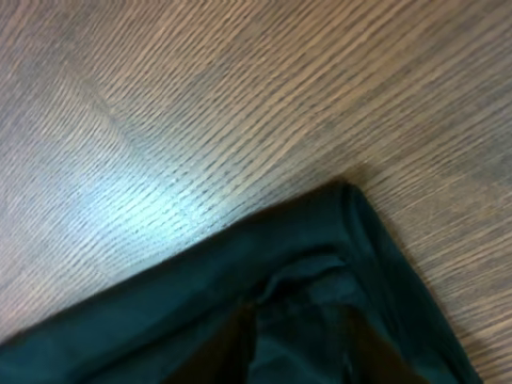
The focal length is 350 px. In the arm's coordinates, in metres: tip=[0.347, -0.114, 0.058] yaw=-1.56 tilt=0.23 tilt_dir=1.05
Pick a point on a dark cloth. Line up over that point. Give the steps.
Dark cloth: pixel (306, 260)
Going straight down, the gripper lands at: (323, 227)
Error right in the picture ~ -0.007 m
Error up in the picture ~ -0.019 m
Picture right, in the arm's axes = (cos(yaw), sin(yaw)) = (cos(-1.56), sin(-1.56)) = (0.011, -1.000)
Picture up, in the arm's axes = (-sin(yaw), cos(yaw)) = (1.000, 0.011)
Move = error right * picture right + error up * picture up = -0.007 * (0.011, -1.000) + (-0.019) * (1.000, 0.011) = (-0.019, 0.007) m
Target = tip + move = (0.347, -0.114) + (-0.019, 0.007) = (0.328, -0.107) m
Length of the move = sqrt((-0.019)**2 + 0.007**2) = 0.02025 m
Already lined up (within 0.02 m)? 0.02025 >= 0.02, so no
